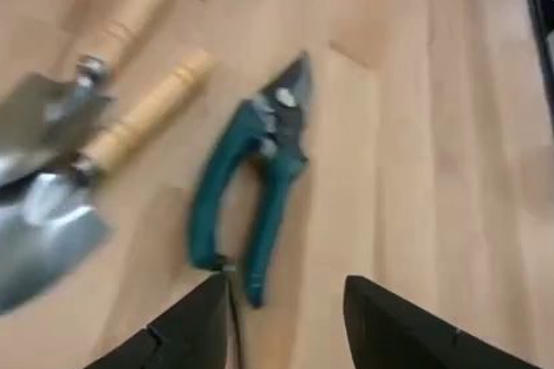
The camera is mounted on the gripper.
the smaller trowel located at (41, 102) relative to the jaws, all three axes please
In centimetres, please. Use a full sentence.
To bring the fingertips to the smaller trowel located at (41, 102), the gripper must move 10.2 cm to the left, 3.9 cm up and 9.7 cm forward.
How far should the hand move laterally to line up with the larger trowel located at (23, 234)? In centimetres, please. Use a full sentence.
The lateral offset of the larger trowel located at (23, 234) from the gripper fingertips is 10.0 cm to the left.
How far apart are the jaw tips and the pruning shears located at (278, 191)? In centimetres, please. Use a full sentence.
Measured at the fingertips, my distance to the pruning shears located at (278, 191) is 10.7 cm.
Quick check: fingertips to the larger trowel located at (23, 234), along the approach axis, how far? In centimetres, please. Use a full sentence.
The forward offset of the larger trowel located at (23, 234) from the gripper's fingertips along the gripper's axis is 6.0 cm.
